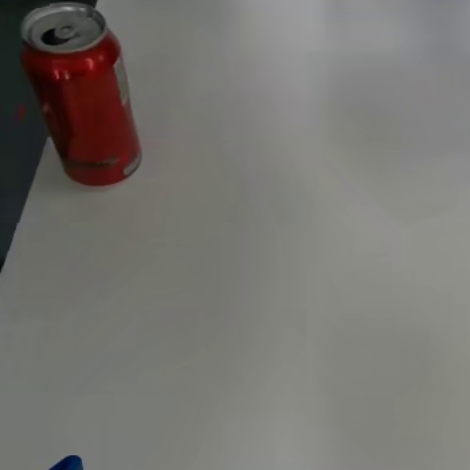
how wide the can is?
approximately 2.6 in
